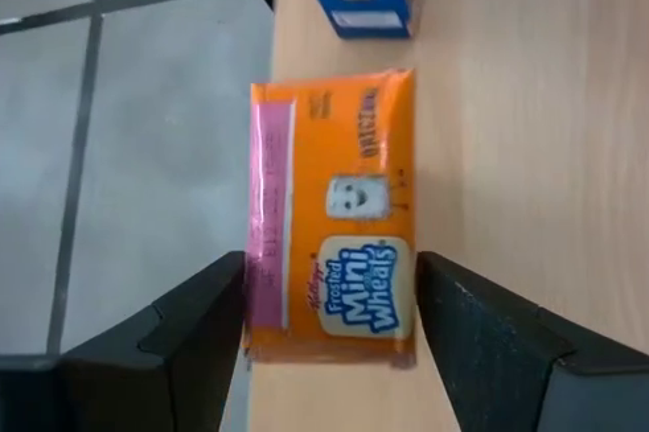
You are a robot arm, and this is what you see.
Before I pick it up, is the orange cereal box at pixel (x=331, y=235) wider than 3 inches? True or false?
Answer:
False
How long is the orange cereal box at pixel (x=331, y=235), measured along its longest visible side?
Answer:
I'd guess 2.5 inches.
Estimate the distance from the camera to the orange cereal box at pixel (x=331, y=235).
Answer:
3.7 inches, roughly.
